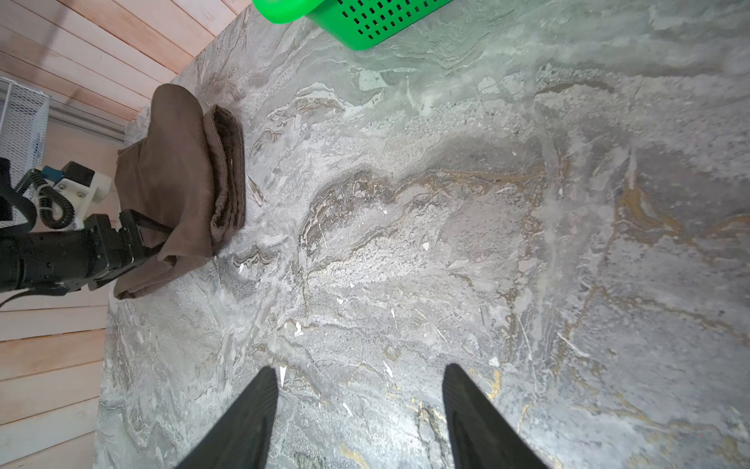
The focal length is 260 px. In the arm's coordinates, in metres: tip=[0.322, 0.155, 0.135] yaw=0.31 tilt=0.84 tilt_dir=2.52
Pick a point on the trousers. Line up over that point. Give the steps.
Trousers: at (174, 162)
Where the gripper would land: (445, 327)
Gap right in the picture ≈ -0.335 m
Gap up in the picture ≈ 0.182 m
Picture right, in the arm's axes = (cos(yaw), sin(yaw)) = (cos(0.31), sin(0.31)) = (0.952, 0.305)
Picture up, in the arm's axes = (-sin(yaw), cos(yaw)) = (-0.305, 0.952)
Move = gap right × picture right + gap up × picture up = -0.335 × (0.952, 0.305) + 0.182 × (-0.305, 0.952) = (-0.374, 0.071) m
New position = tip + move = (0.322, 0.155) + (-0.374, 0.071) = (-0.052, 0.226) m
Length of the move = √((-0.374)² + 0.071²) = 0.381 m
Lined up before the move (within 0.02 m)? 0.381 ≥ 0.02, so no
